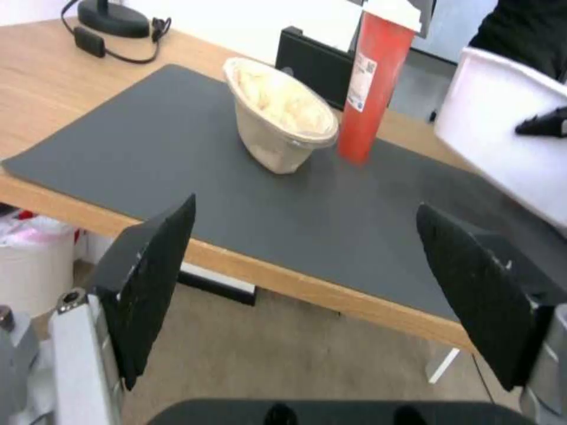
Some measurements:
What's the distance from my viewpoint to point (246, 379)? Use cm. roughly 103.7 centimetres
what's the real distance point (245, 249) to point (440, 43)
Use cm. roughly 269.1 centimetres
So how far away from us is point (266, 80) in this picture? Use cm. roughly 45.1 centimetres
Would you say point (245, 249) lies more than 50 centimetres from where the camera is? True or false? false
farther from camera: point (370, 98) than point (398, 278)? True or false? true
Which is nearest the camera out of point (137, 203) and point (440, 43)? point (137, 203)
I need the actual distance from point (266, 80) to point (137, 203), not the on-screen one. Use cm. roughly 25.5 centimetres
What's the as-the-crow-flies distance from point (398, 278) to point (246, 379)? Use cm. roughly 86.5 centimetres
